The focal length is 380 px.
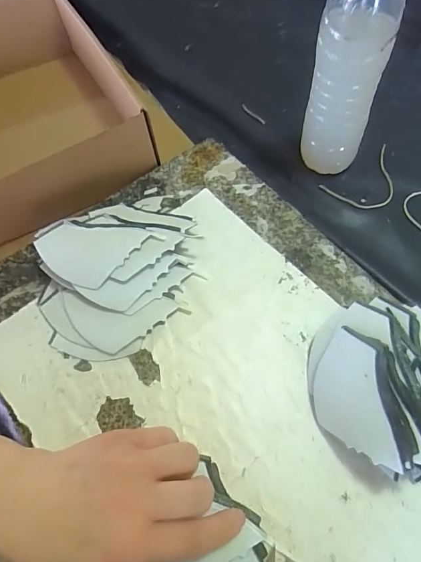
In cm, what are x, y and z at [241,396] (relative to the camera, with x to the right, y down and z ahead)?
(2.5, 9.1, 29.4)

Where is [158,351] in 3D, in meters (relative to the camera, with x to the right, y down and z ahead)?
(-0.042, 0.059, 0.317)

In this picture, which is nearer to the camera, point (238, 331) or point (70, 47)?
point (238, 331)

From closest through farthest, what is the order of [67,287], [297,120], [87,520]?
[87,520] → [67,287] → [297,120]

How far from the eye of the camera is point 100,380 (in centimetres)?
30.9

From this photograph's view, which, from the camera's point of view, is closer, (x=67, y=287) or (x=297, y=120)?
(x=67, y=287)

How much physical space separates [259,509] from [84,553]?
0.12 metres

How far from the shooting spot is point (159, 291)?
0.33m

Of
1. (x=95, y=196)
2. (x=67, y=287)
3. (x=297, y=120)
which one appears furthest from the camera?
(x=297, y=120)

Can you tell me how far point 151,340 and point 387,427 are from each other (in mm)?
190

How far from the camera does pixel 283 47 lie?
563mm

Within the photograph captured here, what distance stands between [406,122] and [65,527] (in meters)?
0.53

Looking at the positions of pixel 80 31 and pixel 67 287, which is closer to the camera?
pixel 67 287

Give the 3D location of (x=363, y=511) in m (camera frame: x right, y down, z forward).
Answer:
(0.107, 0.160, 0.252)

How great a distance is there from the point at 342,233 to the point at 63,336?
0.923 feet

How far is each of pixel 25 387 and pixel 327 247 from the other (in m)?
0.28

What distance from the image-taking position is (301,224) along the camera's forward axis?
0.37 m

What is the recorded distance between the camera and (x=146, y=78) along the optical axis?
0.53 m

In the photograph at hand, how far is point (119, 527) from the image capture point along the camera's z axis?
0.21 meters

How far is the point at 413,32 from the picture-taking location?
531mm

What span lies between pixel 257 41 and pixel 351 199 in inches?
13.02

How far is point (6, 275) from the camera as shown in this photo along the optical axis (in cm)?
36.2

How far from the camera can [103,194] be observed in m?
0.41
